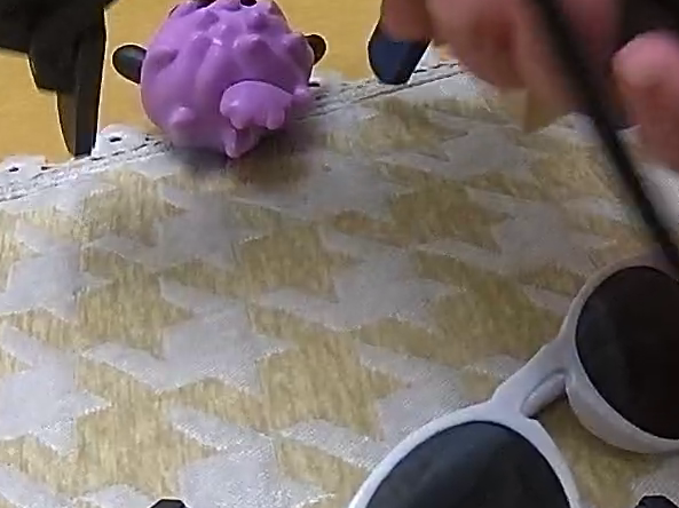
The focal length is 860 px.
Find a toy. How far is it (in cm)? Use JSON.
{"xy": [227, 71], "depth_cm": 23.1}
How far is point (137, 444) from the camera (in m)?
0.181
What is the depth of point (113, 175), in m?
0.254
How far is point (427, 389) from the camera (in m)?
0.192
